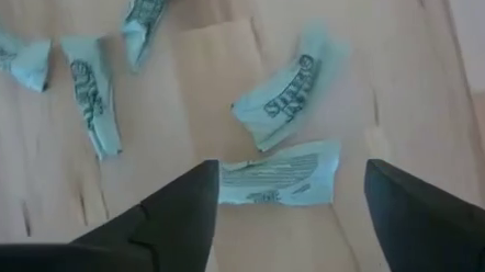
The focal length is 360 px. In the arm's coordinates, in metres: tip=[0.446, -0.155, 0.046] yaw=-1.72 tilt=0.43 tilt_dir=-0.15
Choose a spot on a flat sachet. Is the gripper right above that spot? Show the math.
Flat sachet: at (274, 176)
Going straight down, the gripper lands at: (282, 163)
Offset right in the image ≈ -0.003 m
Offset up in the image ≈ -0.006 m
Image right, in the arm's axes = (cos(yaw), sin(yaw)) = (cos(-1.72), sin(-1.72)) = (-0.149, -0.989)
Image up, in the arm's axes = (-sin(yaw), cos(yaw)) = (0.989, -0.149)
Move = offset right × image right + offset up × image up = -0.003 × (-0.149, -0.989) + (-0.006) × (0.989, -0.149) = (-0.005, 0.004) m
New position = tip + move = (0.446, -0.155) + (-0.005, 0.004) = (0.441, -0.151) m
Length of the move = √((-0.005)² + 0.004²) = 0.006 m
Lined up (within 0.02 m)? 0.006 < 0.02, so yes
